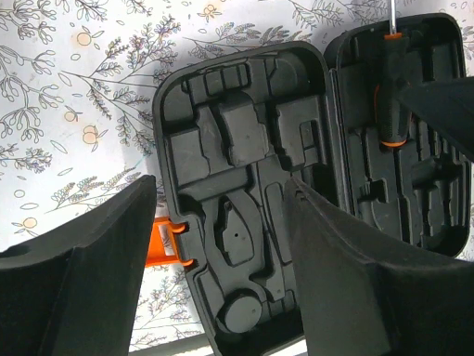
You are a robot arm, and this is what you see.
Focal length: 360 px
Which of the orange latch located at (158, 257) or the screwdriver located at (393, 118) has the larger y coordinate if y increases downward in the image?
1: the screwdriver
2: the orange latch
Answer: 2
If this image were projected onto a thin translucent screen, which side of the orange latch located at (158, 257) would the screwdriver located at (393, 118) seem to be on, left or right, to someone standing behind the screen?
1: right
2: left
Answer: 2
